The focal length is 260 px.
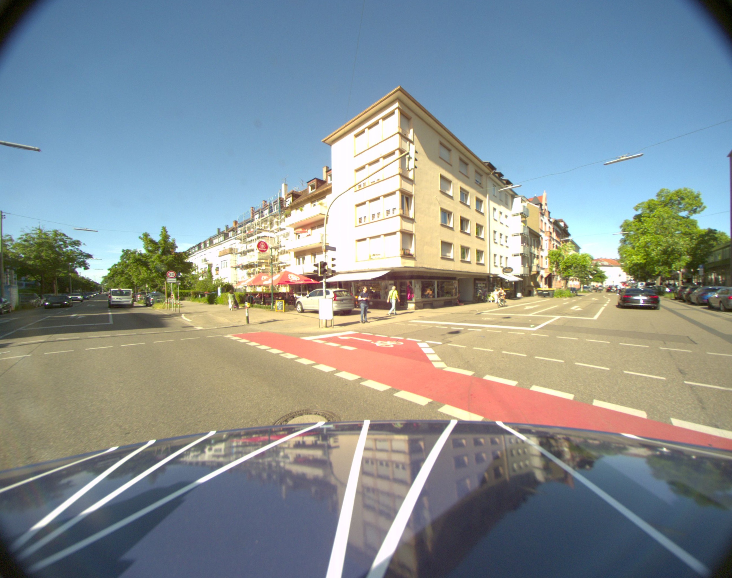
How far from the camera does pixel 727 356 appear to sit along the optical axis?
617 cm

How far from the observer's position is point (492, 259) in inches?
1177

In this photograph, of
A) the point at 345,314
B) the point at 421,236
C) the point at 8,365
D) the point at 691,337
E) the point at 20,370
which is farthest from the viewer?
the point at 421,236

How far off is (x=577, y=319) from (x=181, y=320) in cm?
2168

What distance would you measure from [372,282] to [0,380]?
1572 centimetres

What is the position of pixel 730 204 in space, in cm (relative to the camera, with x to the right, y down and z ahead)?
(3961, -954, 2808)

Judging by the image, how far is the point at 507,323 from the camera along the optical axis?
11972mm

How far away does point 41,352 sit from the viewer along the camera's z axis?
7.17 metres

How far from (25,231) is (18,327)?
38.4 m

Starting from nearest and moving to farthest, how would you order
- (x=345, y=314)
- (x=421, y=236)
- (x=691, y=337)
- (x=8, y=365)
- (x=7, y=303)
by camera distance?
(x=8, y=365) < (x=691, y=337) < (x=345, y=314) < (x=421, y=236) < (x=7, y=303)

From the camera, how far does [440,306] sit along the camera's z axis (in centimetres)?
2112

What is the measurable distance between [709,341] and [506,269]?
83.5 feet

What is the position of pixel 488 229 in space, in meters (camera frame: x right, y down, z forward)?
(13.60, -6.98, 28.77)

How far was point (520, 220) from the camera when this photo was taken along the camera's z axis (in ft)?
114

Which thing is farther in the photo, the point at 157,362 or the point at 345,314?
the point at 345,314

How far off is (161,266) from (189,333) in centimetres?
1712

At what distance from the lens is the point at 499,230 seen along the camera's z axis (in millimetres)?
31490

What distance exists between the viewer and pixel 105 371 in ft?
18.0

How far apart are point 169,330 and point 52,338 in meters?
3.41

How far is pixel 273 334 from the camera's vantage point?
34.1ft

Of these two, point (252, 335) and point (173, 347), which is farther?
point (252, 335)

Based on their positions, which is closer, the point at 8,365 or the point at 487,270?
the point at 8,365

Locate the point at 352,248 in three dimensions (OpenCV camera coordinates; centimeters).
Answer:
(-124, -347, 2071)
